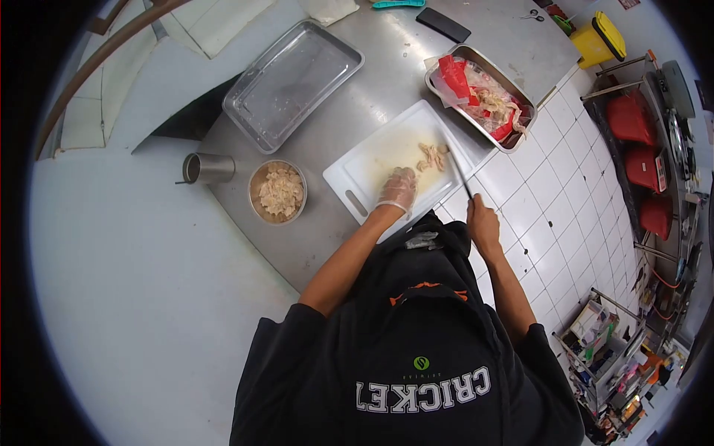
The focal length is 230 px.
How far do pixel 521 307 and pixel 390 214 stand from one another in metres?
0.35

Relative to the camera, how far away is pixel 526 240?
4.855 feet

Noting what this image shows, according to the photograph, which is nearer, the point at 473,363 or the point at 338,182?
the point at 473,363

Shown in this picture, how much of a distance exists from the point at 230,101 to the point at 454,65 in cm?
66.5

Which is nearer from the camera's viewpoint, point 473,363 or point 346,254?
point 473,363

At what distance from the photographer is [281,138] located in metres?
0.57

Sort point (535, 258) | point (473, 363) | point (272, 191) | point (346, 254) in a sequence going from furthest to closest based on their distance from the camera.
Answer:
point (535, 258) → point (272, 191) → point (346, 254) → point (473, 363)

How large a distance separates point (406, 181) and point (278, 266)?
475mm

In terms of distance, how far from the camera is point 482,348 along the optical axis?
0.20 m

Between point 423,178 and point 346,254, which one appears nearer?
point 346,254

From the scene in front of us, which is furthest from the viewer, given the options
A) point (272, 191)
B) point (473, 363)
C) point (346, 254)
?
point (272, 191)

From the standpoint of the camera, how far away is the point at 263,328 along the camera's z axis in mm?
315

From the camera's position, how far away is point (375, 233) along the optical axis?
18.33 inches

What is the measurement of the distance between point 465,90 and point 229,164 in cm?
70.8

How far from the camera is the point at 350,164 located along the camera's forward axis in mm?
585

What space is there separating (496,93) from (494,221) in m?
0.38

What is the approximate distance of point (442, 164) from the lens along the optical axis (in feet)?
1.89

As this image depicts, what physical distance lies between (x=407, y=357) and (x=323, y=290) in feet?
0.69

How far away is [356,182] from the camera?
59.4 centimetres

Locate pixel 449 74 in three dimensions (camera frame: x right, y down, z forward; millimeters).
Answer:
(179, -373, 474)

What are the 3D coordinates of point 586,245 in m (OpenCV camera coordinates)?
(1.928, 0.222, 1.450)

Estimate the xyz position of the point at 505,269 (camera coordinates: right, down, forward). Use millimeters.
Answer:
(275, 105, 434)

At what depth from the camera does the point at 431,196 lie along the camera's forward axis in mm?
599
